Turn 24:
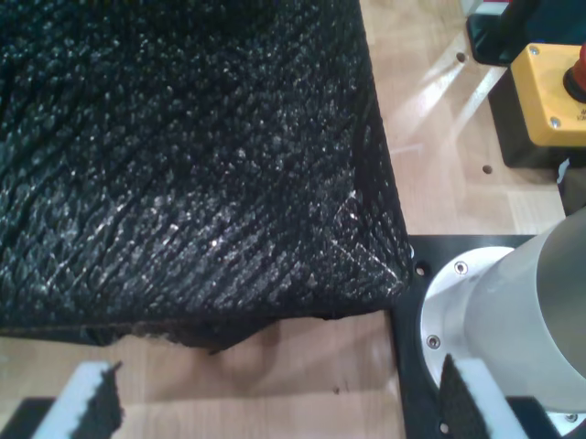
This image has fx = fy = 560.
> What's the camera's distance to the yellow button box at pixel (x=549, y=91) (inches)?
14.6 in.
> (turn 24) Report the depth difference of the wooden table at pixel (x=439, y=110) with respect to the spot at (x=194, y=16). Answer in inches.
4.3 in.
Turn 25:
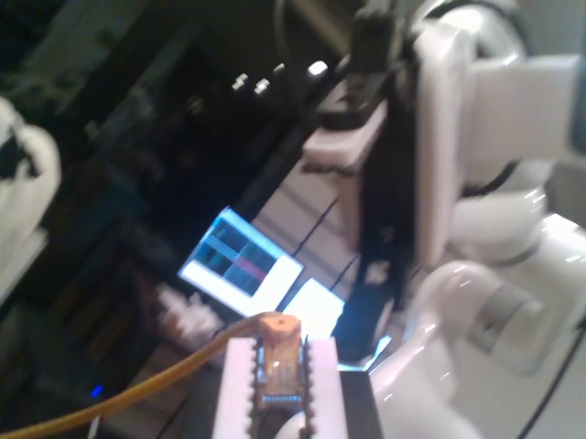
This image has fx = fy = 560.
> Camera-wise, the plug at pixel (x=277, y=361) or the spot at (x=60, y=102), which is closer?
The plug at pixel (x=277, y=361).
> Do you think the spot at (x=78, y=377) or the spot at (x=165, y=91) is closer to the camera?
The spot at (x=78, y=377).
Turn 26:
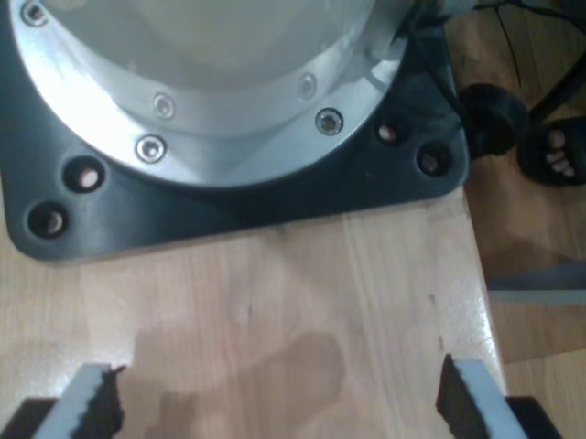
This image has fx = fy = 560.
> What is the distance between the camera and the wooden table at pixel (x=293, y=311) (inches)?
7.1 in.
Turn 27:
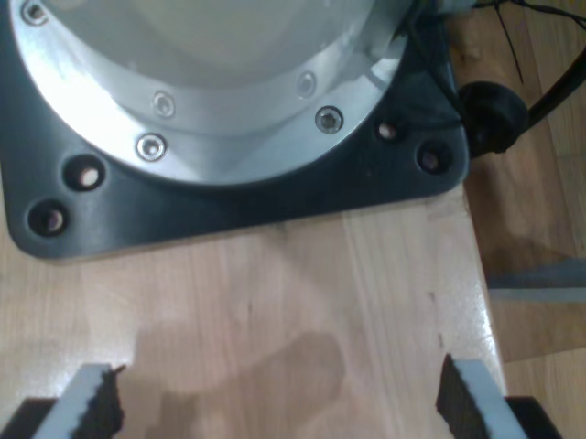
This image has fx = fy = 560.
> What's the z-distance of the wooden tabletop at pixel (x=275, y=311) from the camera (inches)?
7.1 in.
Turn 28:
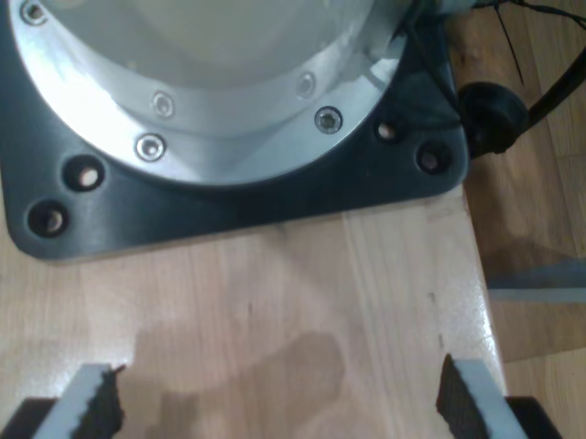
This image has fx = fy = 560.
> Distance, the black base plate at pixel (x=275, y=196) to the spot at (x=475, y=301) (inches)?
3.0 in.
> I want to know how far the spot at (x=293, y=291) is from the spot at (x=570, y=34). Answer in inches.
42.1 in.
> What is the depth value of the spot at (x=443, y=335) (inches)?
7.3 in.
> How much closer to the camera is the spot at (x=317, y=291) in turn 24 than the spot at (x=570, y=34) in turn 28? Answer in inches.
30.9 in.
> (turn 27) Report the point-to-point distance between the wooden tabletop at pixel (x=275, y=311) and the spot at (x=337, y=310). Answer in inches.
0.8 in.
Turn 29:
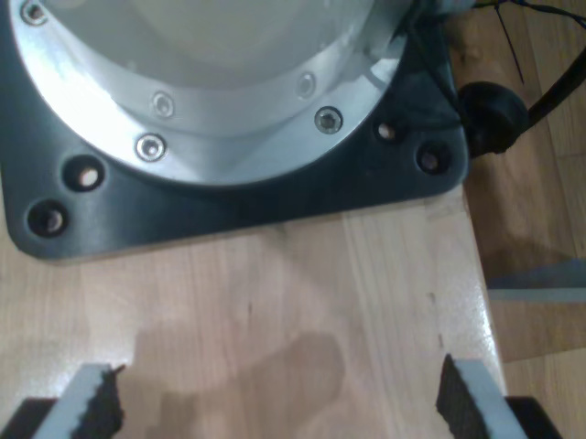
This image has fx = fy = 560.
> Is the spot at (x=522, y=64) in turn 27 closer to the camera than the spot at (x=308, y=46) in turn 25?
Yes.
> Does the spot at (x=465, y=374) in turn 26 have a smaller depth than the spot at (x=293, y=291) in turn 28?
Yes.
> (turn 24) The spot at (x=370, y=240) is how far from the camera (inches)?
10.7 in.
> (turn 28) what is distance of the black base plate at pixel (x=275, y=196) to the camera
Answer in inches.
6.4 in.
